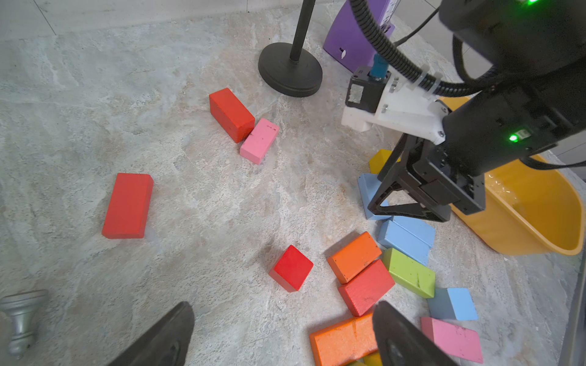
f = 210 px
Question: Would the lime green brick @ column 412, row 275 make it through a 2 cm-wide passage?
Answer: no

